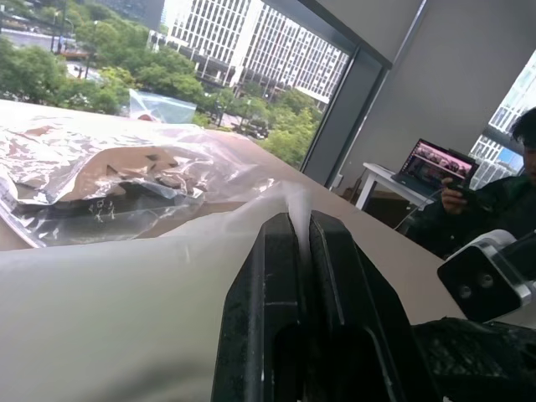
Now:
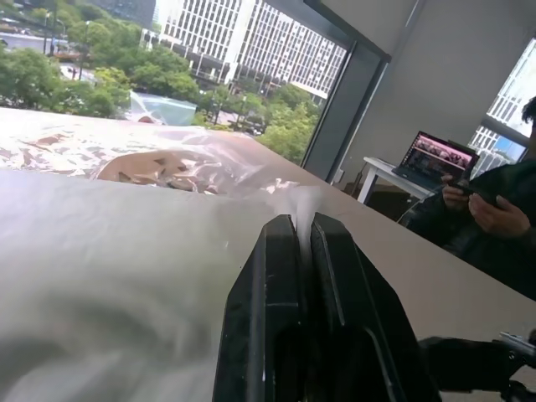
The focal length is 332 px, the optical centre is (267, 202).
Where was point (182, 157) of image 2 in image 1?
[175, 154]
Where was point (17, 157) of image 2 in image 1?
[2, 147]
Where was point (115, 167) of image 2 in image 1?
[102, 160]
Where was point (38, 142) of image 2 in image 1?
[26, 133]
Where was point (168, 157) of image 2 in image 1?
[160, 153]
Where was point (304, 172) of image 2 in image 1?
[301, 175]
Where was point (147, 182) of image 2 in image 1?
[134, 176]
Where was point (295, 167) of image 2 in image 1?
[291, 169]
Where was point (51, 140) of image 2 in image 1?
[40, 131]
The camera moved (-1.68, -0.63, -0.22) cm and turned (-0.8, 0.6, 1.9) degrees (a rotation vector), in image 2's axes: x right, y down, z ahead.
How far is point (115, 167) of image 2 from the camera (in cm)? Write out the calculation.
In image 1: (102, 160)
Lens distortion: small
With the camera's turn undone = (102, 160) rotated by (0.8, -0.6, -1.9) degrees = (96, 161)
Shift in x = 96 - 115 = -19 px
Pixels from centre = 96 - 267 = -171 px
Depth = (focal length × move right - pixels from centre × move ahead) / shift = (332 × (-1.68) - (-171) × (-0.22)) / (-19) = (-557.76 - 37.62) / (-19) = -595.38 / (-19) = 31.3 cm
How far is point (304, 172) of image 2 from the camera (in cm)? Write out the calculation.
In image 1: (301, 175)
Lens distortion: small
With the camera's turn undone = (301, 175) rotated by (0.8, -0.6, -1.9) degrees = (297, 169)
Shift in x = 297 - 304 = -7 px, too small to triangulate
Depth by eye ≈ 86.5 cm
